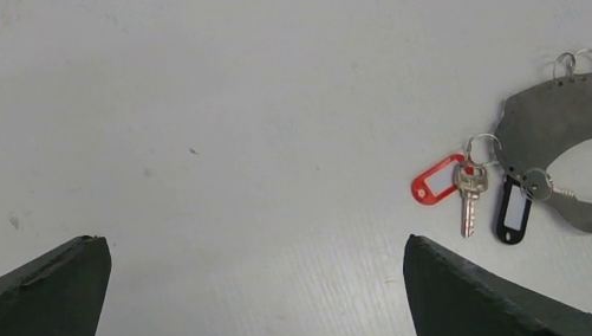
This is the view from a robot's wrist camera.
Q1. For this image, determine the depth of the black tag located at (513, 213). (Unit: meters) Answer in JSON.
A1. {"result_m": 0.363}

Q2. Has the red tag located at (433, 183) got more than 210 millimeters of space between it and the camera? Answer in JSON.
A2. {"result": true}

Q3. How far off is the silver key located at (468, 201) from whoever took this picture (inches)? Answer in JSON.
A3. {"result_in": 14.3}

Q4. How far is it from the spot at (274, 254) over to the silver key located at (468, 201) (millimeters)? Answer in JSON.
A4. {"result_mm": 139}

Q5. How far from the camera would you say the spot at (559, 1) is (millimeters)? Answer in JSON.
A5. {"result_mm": 405}

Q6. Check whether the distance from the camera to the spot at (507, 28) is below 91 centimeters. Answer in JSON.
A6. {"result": true}

